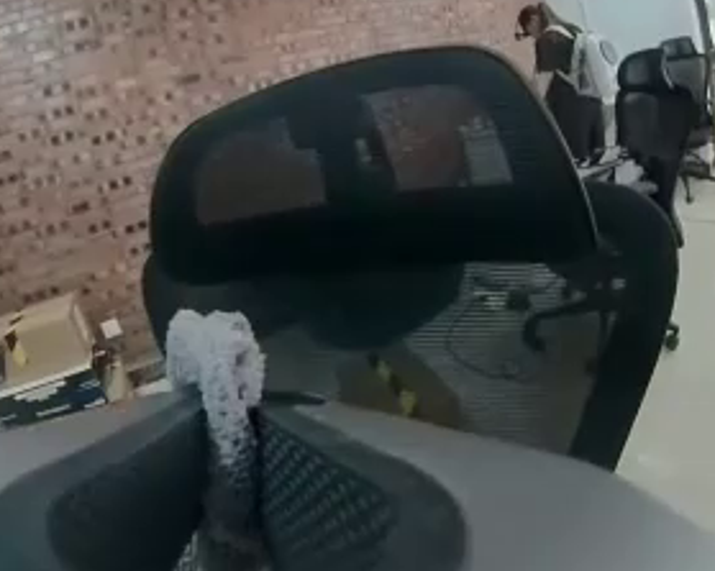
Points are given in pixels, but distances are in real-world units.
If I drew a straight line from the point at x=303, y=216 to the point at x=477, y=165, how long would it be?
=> Somewhere around 12.8 cm.
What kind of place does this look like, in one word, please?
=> Office
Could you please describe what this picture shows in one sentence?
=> A gripper holding a fluffy, whitish object is in front of a black mesh chair, with a brick wall, cardboard boxes, more chairs and a standing person in the background.
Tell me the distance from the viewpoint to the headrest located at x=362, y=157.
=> 26.0 cm from the camera.
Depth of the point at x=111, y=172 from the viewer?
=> 143.3 cm from the camera.
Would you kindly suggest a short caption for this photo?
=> Gripper holding a fluffy object near a mesh chair
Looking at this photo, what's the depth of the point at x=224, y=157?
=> It's 28.3 cm away.
